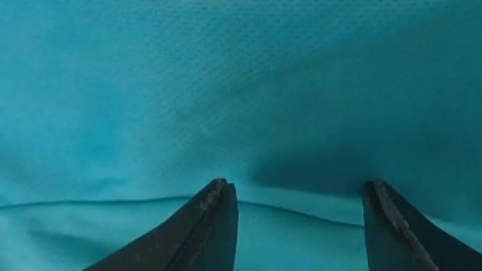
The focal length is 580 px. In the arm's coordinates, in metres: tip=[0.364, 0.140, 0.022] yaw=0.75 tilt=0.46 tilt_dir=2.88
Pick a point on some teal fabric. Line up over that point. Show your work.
Teal fabric: at (32, 98)
Spot straight below the gripper: (301, 184)
Gap right in the picture ≈ -0.078 m
Gap up in the picture ≈ 0.016 m
Picture right, in the arm's axes = (cos(yaw), sin(yaw)) = (cos(0.75), sin(0.75)) = (0.732, 0.682)
Picture up, in the arm's axes = (-sin(yaw), cos(yaw)) = (-0.682, 0.732)
Move = gap right × picture right + gap up × picture up = -0.078 × (0.732, 0.682) + 0.016 × (-0.682, 0.732) = (-0.068, -0.041) m
Target = tip + move = (0.364, 0.140) + (-0.068, -0.041) = (0.296, 0.099) m
Distance to move = √((-0.068)² + (-0.041)²) = 0.079 m
Lined up before moving (within 0.02 m)? 0.079 ≥ 0.02, so no
